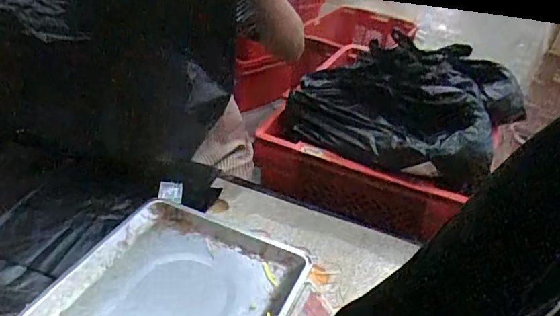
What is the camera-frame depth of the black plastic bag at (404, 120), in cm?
95.2
